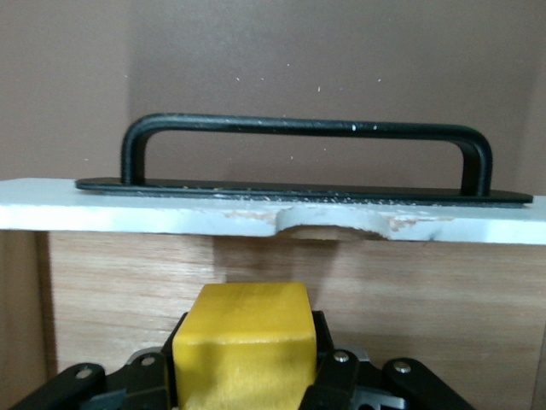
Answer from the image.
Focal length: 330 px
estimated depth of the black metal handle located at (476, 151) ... 144 millimetres
